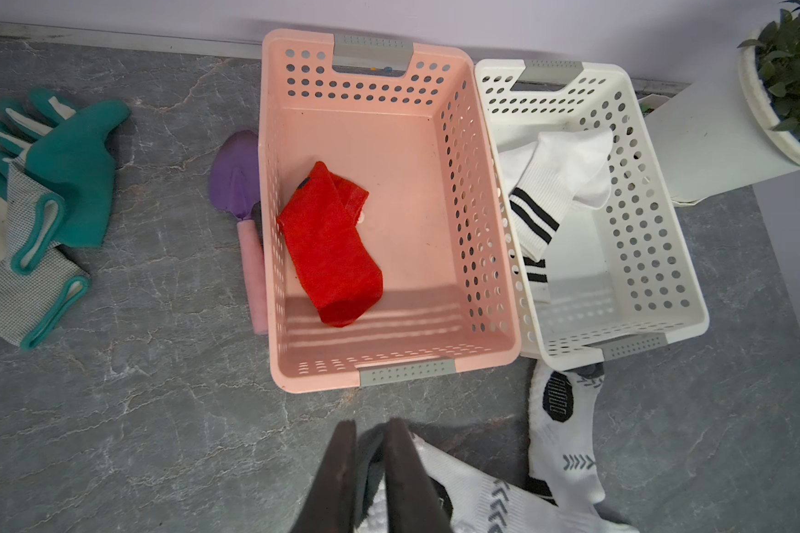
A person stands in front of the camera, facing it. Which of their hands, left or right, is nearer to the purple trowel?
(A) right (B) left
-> A
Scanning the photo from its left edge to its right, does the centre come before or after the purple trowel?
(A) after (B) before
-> A
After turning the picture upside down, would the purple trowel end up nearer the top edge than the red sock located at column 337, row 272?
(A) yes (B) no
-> B
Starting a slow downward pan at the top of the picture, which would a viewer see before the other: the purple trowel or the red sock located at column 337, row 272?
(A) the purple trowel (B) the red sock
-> A
